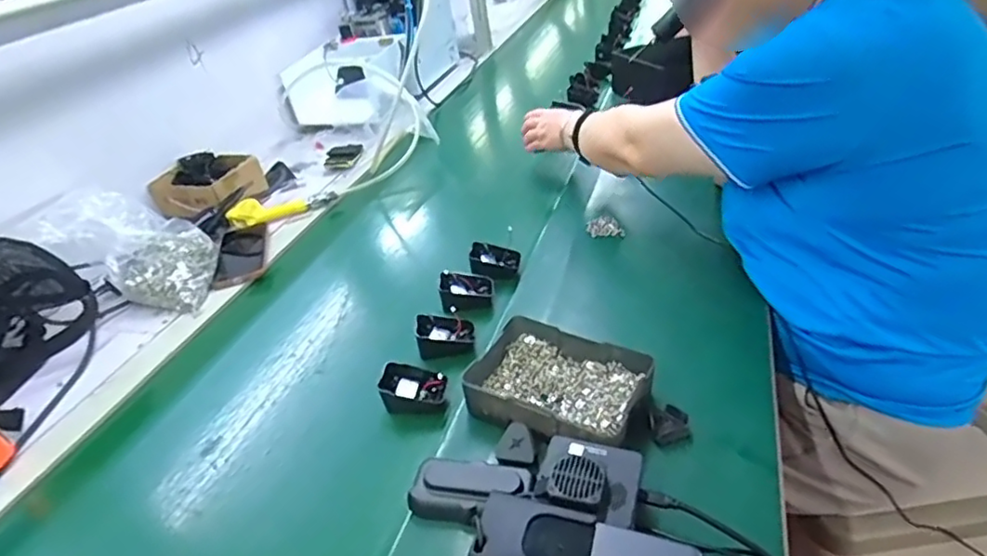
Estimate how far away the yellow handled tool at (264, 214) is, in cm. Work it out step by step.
Opposite edges: (225, 216), (339, 197)
Actual size across the line of sight ≈ 19.7 cm
Apparent size = √((339 − 225)² + (216 − 197)²) = 116 px
Focal length ≈ 600 px
Depth = focal length × actual size ÷ apparent size = 600 × 19.7 ÷ 116 = 101.9 cm
